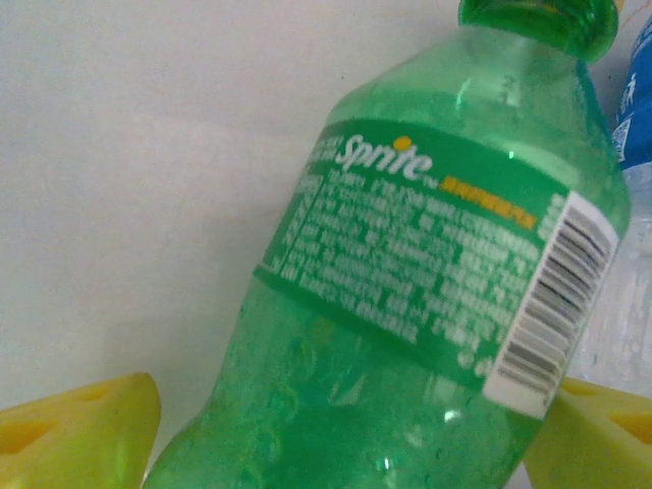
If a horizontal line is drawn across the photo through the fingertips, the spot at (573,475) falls below it.
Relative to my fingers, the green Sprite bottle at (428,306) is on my right.
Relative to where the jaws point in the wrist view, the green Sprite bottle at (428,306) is 1.5 inches up.
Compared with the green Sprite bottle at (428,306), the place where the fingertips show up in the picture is lower.
